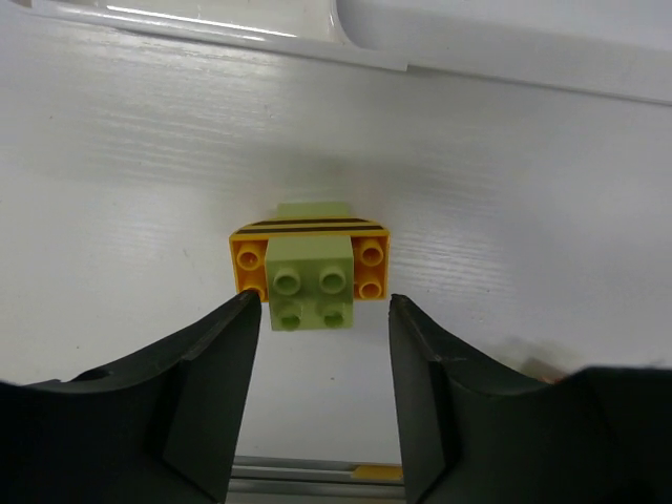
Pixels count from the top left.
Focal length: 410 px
Question: Work out how far the lime green brick at 308,281 is from the camera's viewpoint.
(A) 315 mm
(B) 149 mm
(C) 71 mm
Answer: B

Question: Depth to the yellow-orange brick at 250,268, please.
(A) 98 mm
(B) 161 mm
Answer: B

Question: So which is further, the surface at 69,331 or the surface at 60,183?
(A) the surface at 69,331
(B) the surface at 60,183
Answer: A

